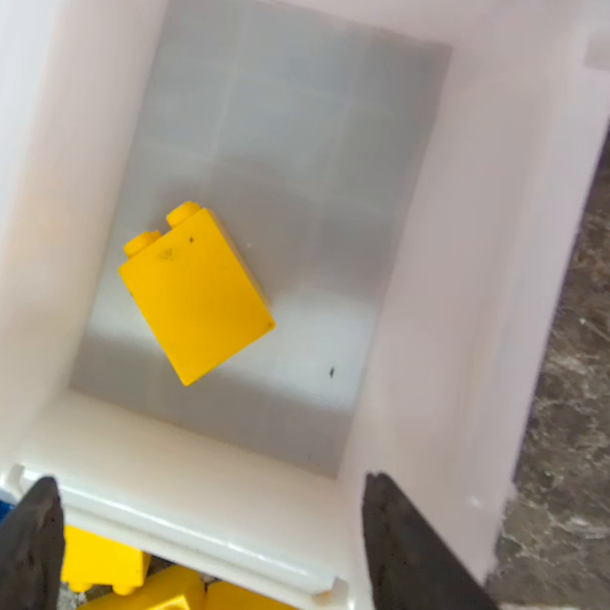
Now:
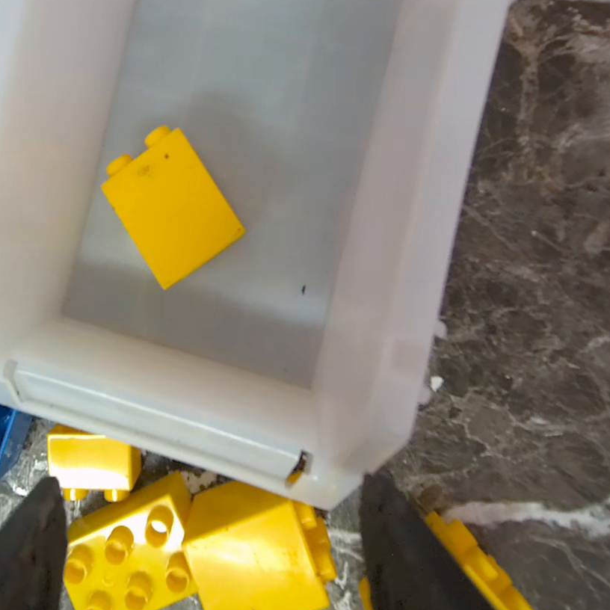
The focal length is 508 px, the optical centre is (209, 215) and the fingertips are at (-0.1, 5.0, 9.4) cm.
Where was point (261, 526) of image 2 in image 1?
out of view
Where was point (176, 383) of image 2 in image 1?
[197, 490]
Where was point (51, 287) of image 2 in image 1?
[60, 366]
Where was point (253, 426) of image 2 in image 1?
[281, 547]
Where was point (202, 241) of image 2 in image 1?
[227, 336]
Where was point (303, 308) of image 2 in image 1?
[331, 392]
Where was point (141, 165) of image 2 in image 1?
[163, 248]
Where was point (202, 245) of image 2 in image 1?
[226, 341]
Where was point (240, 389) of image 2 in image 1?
[264, 490]
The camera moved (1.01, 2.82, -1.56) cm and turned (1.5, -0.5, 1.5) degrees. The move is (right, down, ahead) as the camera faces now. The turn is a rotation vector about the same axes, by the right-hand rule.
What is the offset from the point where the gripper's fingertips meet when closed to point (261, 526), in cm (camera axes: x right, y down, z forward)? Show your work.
Match in image 1: out of view, so can't triangulate
Estimated depth ~ 16.0 cm
Right of the camera ~ 1.6 cm
Down from the camera ~ 9.2 cm
Offset = (right, down, depth) - fingertips = (1.6, 9.2, 16.0) - (-0.1, 5.0, 9.4) = (1.7, 4.2, 6.6) cm
Is that point where the fingertips would close? no
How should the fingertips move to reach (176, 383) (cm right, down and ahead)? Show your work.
Match in image 1: (197, 490)
Lens distortion: small
With the camera's turn undone = (197, 490) rotated by (-1.5, 0.5, -1.5) degrees = (209, 508)
Parallax in y = 508 - 383 = 125 px
Pixels from centre = 508 - 215 = 293 px
Depth = (focal length * move down - pixels from centre * move ahead) / parallax = (508 * 2.82 - 293 * (-1.56)) / 125 = (1432.56 - (-457.08)) / 125 = 1889.64 / 125 = 15.1 cm
Right of the camera ~ -1.0 cm
Down from the camera ~ 4.7 cm
Offset = (right, down, depth) - fingertips = (-1.0, 4.7, 15.1) - (-0.1, 5.0, 9.4) = (-0.9, -0.3, 5.7) cm
Is that point where the fingertips would close? no
